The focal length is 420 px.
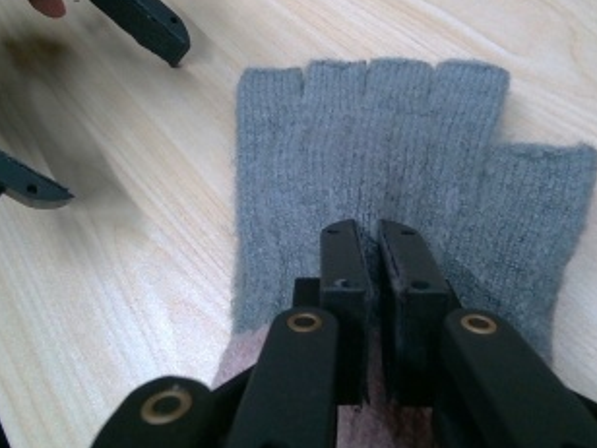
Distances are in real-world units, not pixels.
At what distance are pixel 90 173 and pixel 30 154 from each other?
3.7 cm

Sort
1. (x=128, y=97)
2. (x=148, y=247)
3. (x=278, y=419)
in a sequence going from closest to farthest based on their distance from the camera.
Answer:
(x=278, y=419), (x=148, y=247), (x=128, y=97)

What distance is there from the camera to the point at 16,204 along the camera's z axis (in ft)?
0.616

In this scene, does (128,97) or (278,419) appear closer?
(278,419)

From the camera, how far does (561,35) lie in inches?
6.20

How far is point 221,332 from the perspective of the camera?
145 millimetres

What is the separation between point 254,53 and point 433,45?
7.8 cm

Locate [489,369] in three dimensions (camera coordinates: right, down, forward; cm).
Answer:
(2.6, 2.0, 5.5)

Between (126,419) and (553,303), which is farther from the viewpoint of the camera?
(553,303)

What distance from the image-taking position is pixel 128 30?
0.186 meters

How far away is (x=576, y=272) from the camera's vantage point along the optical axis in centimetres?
12.5

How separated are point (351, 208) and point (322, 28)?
10.5 cm

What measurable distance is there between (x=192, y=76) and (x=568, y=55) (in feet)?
0.512

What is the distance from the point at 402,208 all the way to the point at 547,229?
0.123 ft

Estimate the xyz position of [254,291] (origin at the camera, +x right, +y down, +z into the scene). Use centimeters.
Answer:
(-1.3, 2.0, 12.7)

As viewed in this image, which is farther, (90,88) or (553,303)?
(90,88)

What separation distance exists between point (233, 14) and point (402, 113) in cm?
11.3

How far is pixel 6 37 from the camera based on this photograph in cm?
23.7

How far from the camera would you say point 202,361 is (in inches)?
5.61

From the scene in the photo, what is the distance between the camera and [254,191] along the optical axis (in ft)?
0.464

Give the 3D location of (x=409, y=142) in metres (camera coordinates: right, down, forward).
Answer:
(0.034, -0.025, 0.127)

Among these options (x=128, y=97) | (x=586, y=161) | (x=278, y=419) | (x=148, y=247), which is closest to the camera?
(x=278, y=419)

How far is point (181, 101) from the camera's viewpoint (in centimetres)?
18.9
